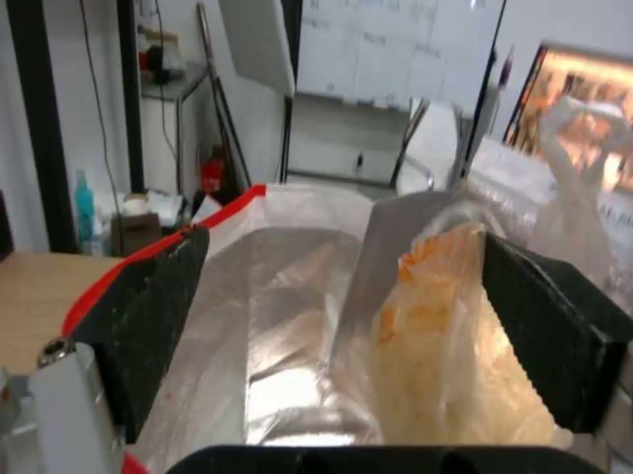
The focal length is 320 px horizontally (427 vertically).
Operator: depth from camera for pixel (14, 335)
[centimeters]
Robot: 47.7
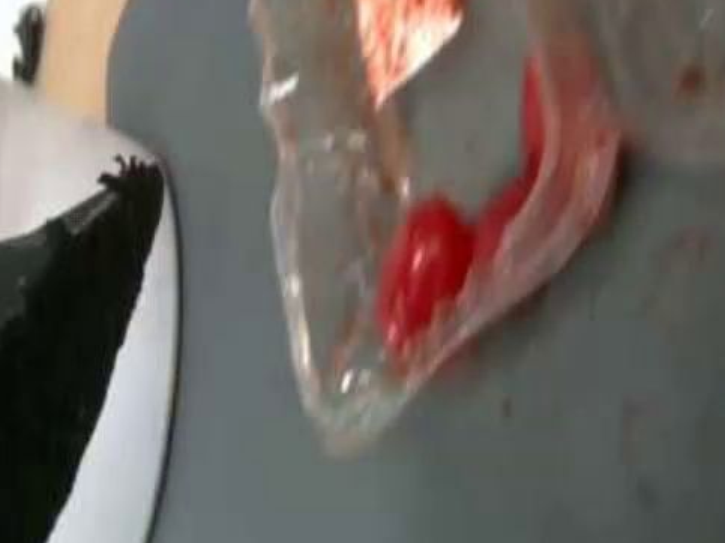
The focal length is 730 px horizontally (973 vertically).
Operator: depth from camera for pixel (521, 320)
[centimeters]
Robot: 17.7
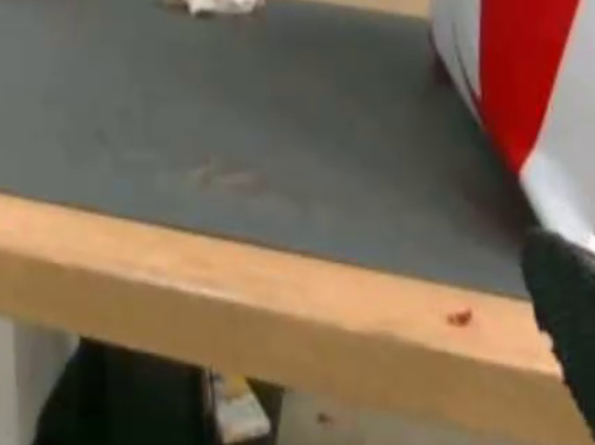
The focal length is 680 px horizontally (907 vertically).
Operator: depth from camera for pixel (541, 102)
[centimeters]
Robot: 27.7
